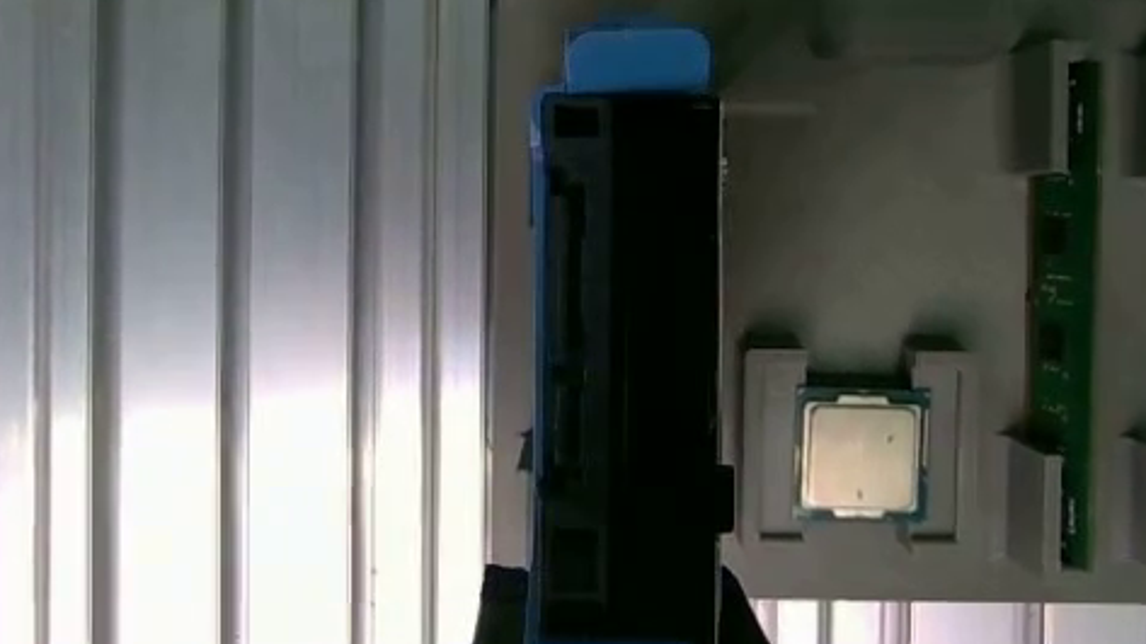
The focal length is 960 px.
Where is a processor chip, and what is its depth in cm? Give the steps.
Location: (858, 439)
Edges: (798, 453), (921, 453)
Size in the image = 921 - 798 = 123 px
Actual size ~ 3.4 cm
Depth = focal length * actual size / size in the image = 960 * 3.4 / 123 = 26.5 cm
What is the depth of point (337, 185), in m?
0.287
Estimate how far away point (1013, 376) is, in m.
0.276
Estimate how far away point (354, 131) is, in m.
0.286
